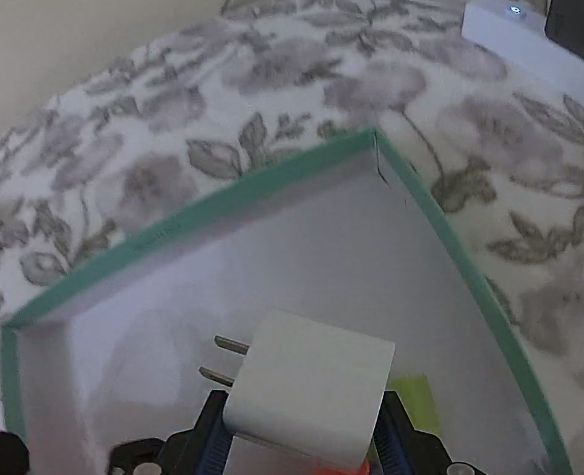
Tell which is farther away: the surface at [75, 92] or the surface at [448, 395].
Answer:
The surface at [75, 92]
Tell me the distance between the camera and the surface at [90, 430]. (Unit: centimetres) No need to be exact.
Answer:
16 cm
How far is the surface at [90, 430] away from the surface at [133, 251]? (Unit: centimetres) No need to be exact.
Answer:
10 cm
